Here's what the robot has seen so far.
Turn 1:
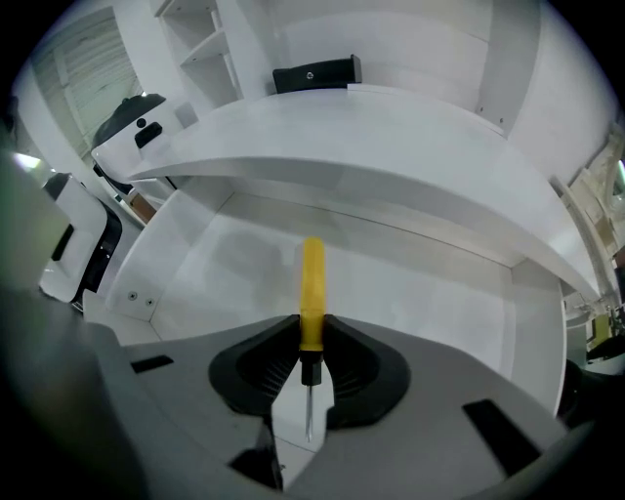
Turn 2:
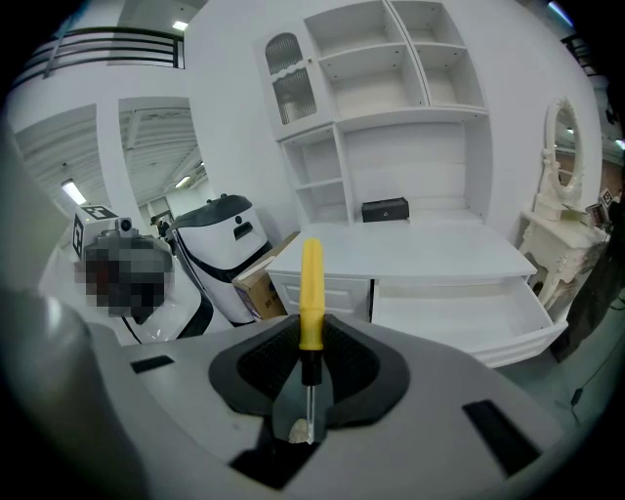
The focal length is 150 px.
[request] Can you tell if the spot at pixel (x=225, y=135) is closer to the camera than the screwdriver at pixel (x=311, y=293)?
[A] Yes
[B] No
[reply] [B] No
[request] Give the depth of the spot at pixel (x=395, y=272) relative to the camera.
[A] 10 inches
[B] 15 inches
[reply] [B] 15 inches
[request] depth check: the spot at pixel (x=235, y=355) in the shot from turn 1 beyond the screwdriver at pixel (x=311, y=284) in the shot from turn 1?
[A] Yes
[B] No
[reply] [B] No
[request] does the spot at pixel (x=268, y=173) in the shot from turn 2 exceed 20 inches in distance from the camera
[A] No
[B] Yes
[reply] [B] Yes
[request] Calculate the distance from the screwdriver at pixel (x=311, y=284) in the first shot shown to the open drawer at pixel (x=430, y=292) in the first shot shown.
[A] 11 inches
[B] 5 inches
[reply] [B] 5 inches
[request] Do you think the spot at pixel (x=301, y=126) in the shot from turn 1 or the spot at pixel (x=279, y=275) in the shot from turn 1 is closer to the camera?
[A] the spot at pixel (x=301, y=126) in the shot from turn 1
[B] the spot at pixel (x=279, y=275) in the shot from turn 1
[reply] [A] the spot at pixel (x=301, y=126) in the shot from turn 1
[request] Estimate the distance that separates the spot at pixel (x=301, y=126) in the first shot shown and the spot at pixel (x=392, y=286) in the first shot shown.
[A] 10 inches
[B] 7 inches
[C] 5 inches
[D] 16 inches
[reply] [B] 7 inches
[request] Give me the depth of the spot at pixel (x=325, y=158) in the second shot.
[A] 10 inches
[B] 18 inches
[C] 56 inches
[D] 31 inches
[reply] [D] 31 inches
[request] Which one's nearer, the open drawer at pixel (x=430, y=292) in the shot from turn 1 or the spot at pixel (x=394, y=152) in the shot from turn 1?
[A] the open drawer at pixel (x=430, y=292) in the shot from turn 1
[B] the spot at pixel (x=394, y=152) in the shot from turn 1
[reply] [B] the spot at pixel (x=394, y=152) in the shot from turn 1
